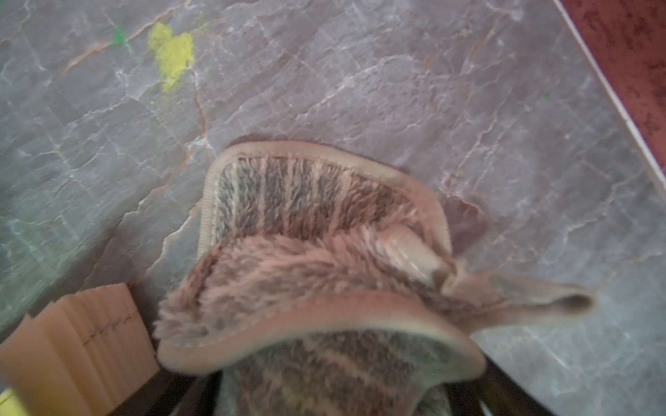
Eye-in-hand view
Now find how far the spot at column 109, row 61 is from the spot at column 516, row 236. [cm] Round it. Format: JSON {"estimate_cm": 21}
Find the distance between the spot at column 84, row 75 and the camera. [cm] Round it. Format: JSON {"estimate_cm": 12}
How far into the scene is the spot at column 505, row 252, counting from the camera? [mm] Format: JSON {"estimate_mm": 102}
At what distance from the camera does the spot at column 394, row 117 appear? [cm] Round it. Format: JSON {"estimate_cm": 11}
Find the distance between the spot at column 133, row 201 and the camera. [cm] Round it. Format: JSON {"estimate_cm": 11}
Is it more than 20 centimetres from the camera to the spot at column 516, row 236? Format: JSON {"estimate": false}
